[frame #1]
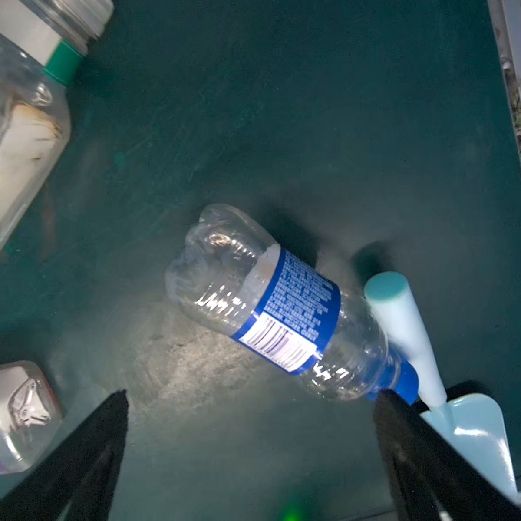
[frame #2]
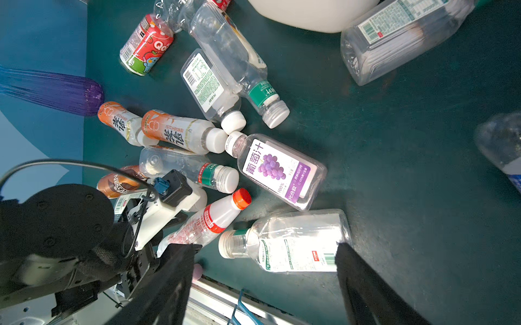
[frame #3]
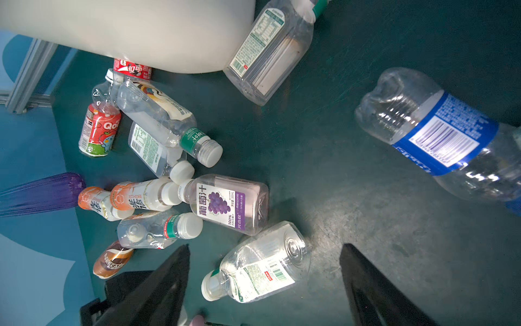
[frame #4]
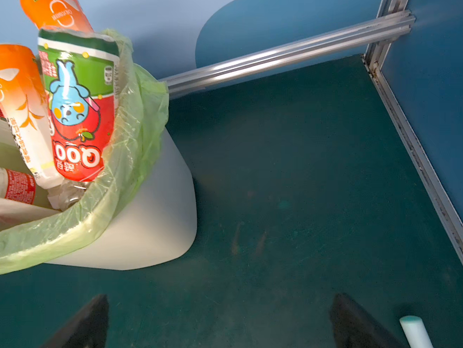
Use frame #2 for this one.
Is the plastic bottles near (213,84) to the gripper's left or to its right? left
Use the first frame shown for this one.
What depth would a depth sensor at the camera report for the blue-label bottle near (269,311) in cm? 14.2 centimeters
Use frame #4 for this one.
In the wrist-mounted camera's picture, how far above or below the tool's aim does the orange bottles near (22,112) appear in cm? up: 2.1 centimeters
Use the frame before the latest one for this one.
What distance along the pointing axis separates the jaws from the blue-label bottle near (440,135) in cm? 6.6 centimeters
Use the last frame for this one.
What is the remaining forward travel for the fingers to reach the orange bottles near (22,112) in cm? 21.5 centimeters
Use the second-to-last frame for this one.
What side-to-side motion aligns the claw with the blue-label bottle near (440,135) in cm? right: 13.8 centimeters
